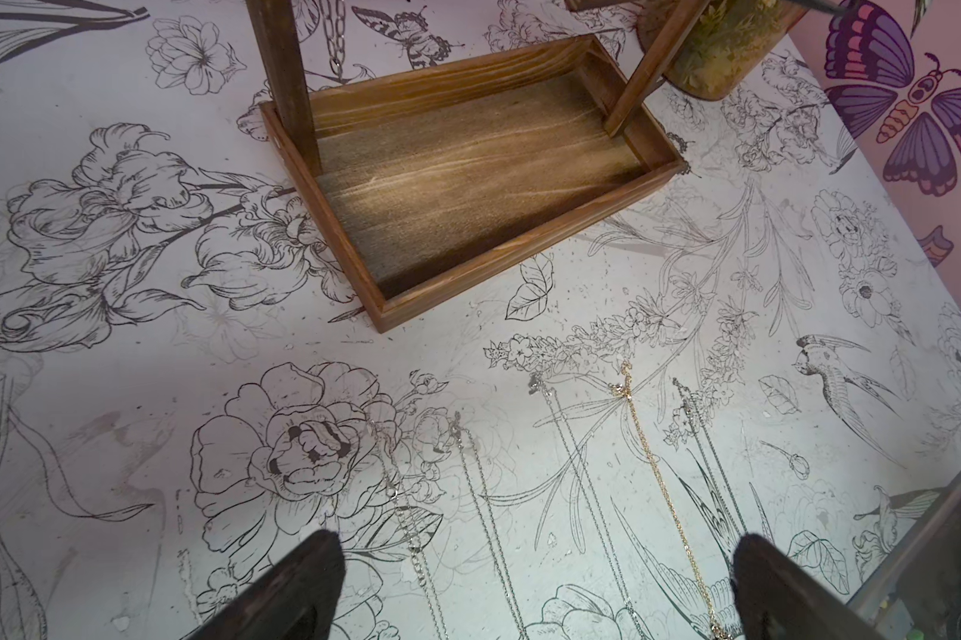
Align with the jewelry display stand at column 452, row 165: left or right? left
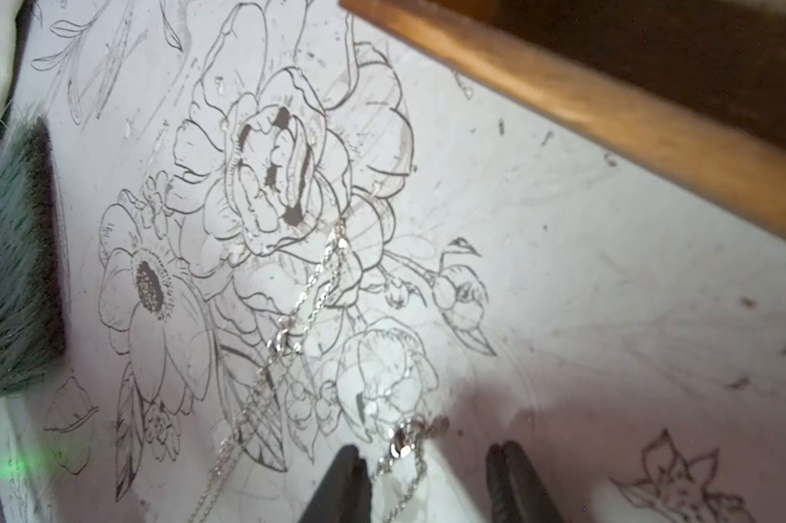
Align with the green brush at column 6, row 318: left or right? left
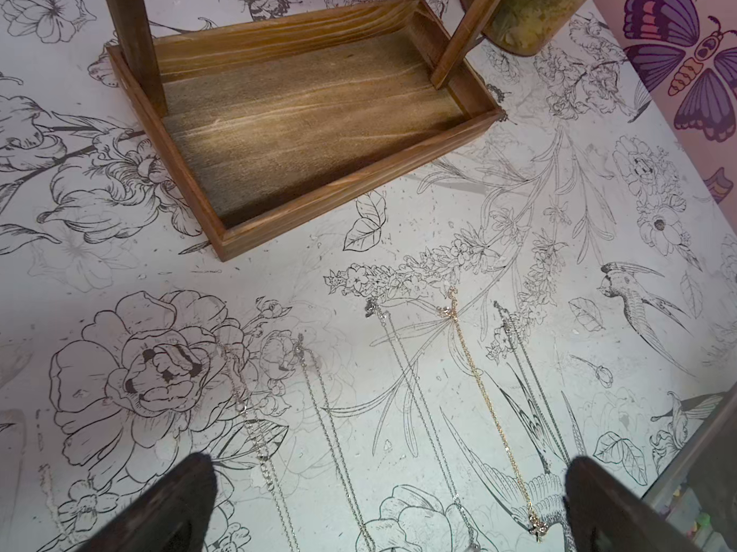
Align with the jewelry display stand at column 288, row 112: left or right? left
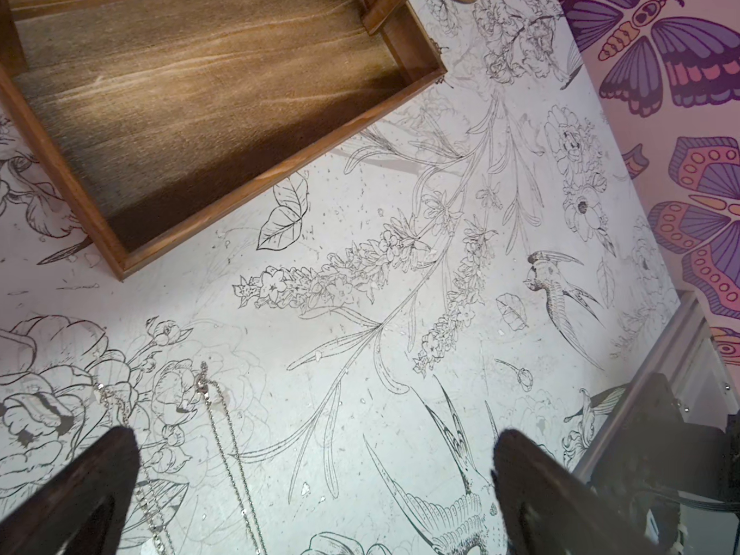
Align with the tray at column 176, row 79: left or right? left
